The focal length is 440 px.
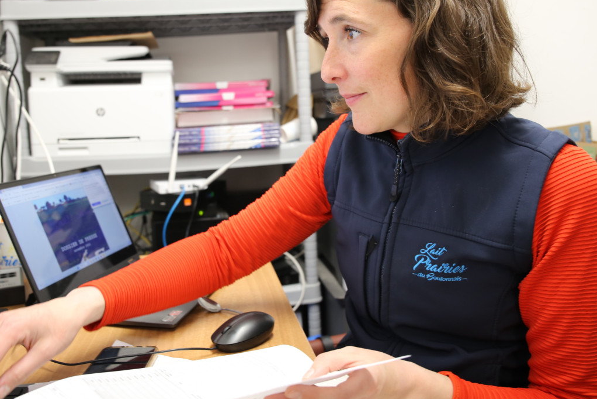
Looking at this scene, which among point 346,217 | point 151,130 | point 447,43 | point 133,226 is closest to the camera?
point 447,43

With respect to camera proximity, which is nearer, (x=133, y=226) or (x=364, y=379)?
(x=364, y=379)

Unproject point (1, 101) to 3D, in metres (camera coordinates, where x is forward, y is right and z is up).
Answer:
(1.24, -0.87, 0.29)

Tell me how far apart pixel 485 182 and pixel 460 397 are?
295 millimetres

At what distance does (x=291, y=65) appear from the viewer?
180 centimetres

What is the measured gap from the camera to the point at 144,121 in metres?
1.28

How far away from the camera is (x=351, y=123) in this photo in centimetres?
80

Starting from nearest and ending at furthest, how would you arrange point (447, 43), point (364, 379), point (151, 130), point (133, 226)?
point (364, 379), point (447, 43), point (151, 130), point (133, 226)

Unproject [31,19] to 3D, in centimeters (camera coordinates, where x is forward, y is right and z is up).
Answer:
(120, -76, 51)

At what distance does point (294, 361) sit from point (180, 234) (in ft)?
2.88

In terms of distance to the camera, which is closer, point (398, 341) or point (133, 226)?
point (398, 341)

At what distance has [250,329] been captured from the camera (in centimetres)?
69

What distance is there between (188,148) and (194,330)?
26.5 inches

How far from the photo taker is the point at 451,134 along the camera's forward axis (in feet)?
2.30

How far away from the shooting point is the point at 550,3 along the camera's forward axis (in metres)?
1.72

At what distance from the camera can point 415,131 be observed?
69 cm

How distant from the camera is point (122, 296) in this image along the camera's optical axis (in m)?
0.68

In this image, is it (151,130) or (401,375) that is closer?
(401,375)

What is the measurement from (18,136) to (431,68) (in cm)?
113

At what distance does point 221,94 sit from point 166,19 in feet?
0.97

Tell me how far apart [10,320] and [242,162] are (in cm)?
89

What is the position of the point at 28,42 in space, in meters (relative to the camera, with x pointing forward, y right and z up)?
(1.49, -0.95, 0.55)

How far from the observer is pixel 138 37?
4.45 ft
